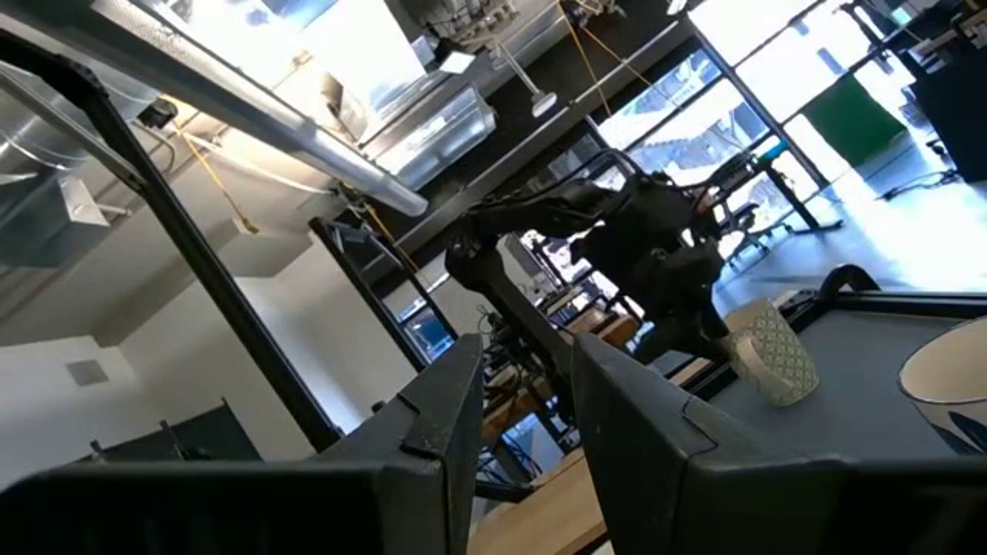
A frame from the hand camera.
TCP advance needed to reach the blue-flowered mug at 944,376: 0.138m
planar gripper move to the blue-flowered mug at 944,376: 0.232m to the right, then 0.087m down
